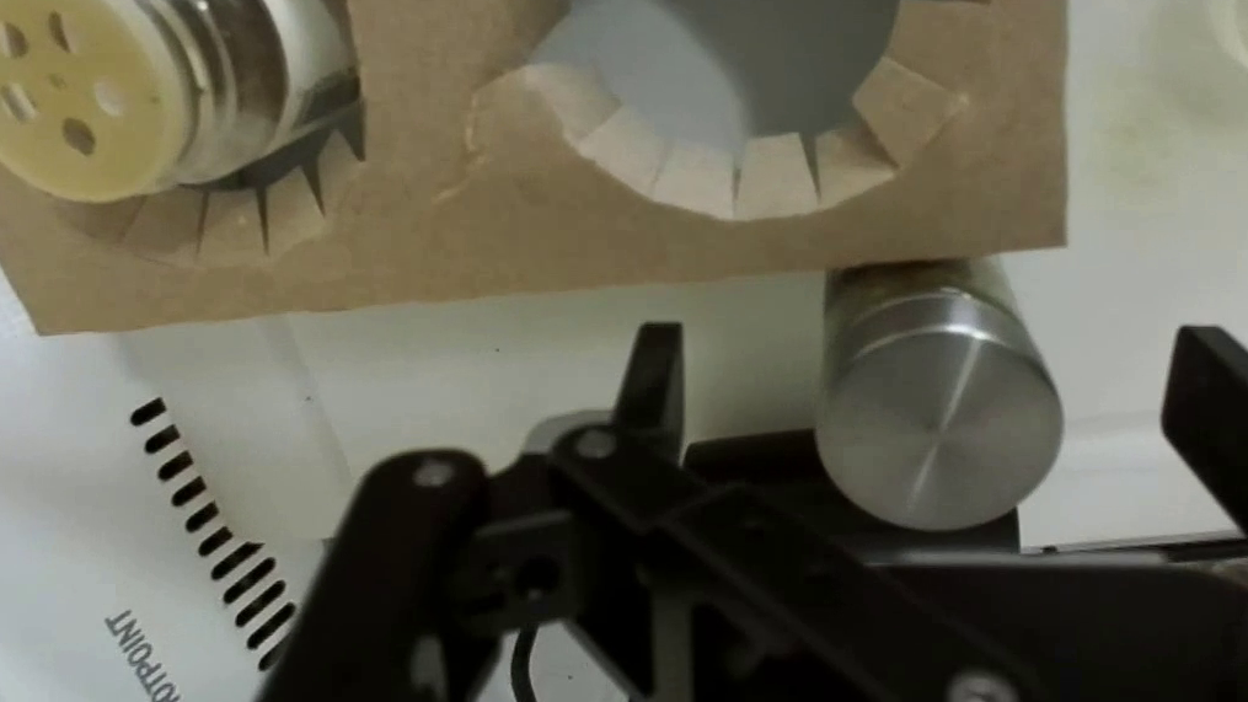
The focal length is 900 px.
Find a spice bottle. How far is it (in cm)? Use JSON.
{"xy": [941, 418], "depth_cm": 16.3}
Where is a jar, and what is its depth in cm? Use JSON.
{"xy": [68, 76], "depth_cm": 13.7}
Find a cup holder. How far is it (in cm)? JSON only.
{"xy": [430, 63], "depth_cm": 16.1}
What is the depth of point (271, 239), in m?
0.180
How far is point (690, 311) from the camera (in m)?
0.264
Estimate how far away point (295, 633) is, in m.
0.084
